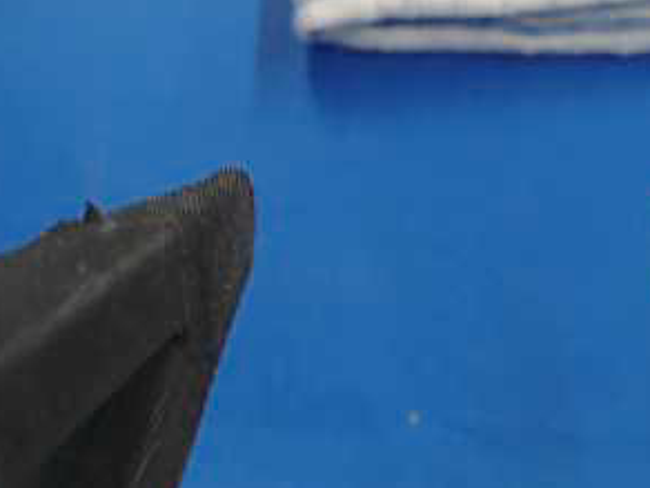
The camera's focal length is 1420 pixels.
Q1. What's the depth to the surface at x=524, y=183 (centimeters)? No need to be exact.
A1. 37 centimetres.

Q2. Who's farther from the camera here, the surface at x=390, y=52 or the surface at x=294, y=413?
A2. The surface at x=390, y=52.

Q3. Depth to the surface at x=375, y=244, please. Report lengths in centimeters. No need to be exact.
A3. 36 centimetres.

Q4. Give me the depth of the surface at x=412, y=154. Report lengths in centimeters. No need to be exact.
A4. 37 centimetres.

Q5. The surface at x=577, y=395: more than 80 centimetres from the lens or not?
A5. No.

Q6. The surface at x=261, y=65 — depth (centimeters)? No need to be exact.
A6. 39 centimetres.

Q7. how far away is the surface at x=390, y=52 from the surface at x=524, y=183
Report lengths in centimeters. No need to be exact.
A7. 6 centimetres.

